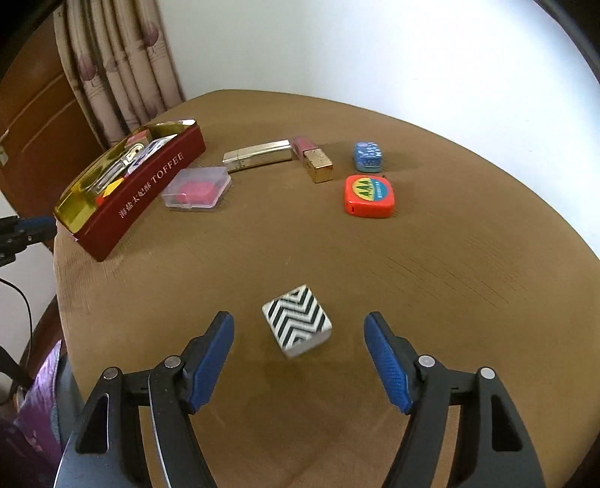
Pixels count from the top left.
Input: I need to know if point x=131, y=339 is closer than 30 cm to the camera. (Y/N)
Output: Y
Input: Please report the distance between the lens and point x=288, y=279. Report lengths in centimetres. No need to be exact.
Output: approximately 18 cm
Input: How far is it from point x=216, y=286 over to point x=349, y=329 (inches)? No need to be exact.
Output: approximately 4 in
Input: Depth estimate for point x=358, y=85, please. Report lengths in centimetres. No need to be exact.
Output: approximately 35 cm
